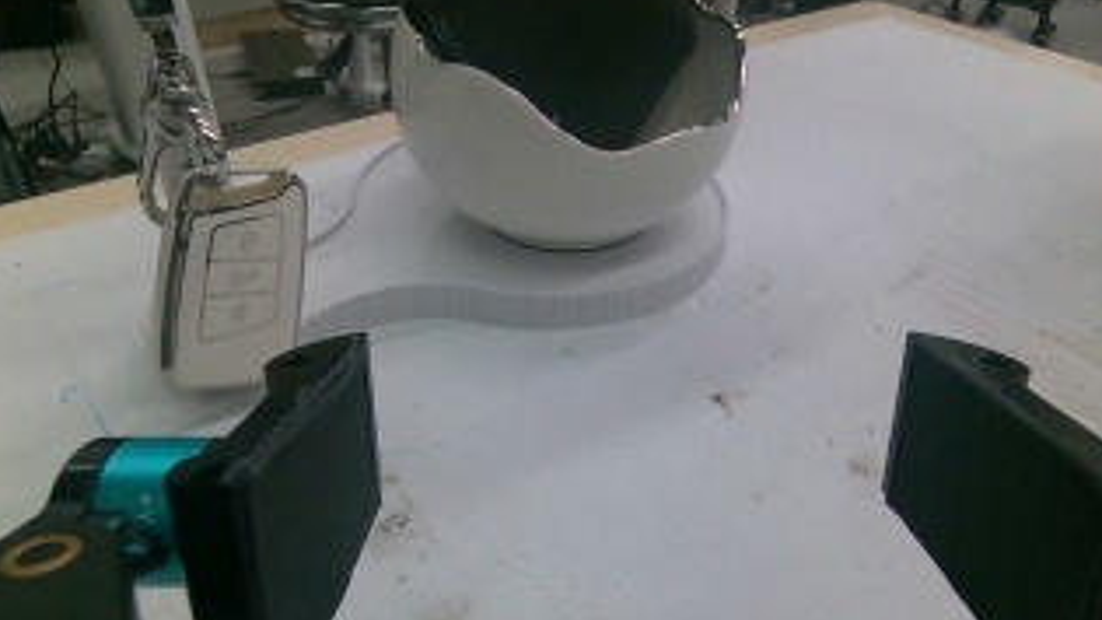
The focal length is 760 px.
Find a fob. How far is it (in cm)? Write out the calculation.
Position in the image: (229, 278)
Endpoints: (221, 386), (236, 169)
Size in the image = sqrt((236 - 221)^2 + (386 - 169)^2) = 218 px
Real size: about 6.9 cm
Distance = focal length * real size / size in the image = 760 * 6.9 / 218 = 24.1 cm
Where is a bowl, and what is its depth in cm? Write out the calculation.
Position in the image: (568, 78)
Endpoints: (393, 101), (739, 101)
Size in the image = 739 - 393 = 346 px
Real size: about 12.8 cm
Distance = focal length * real size / size in the image = 760 * 12.8 / 346 = 28.1 cm
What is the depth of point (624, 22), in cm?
29.3
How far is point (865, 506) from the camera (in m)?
0.233
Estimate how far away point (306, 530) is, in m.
0.081
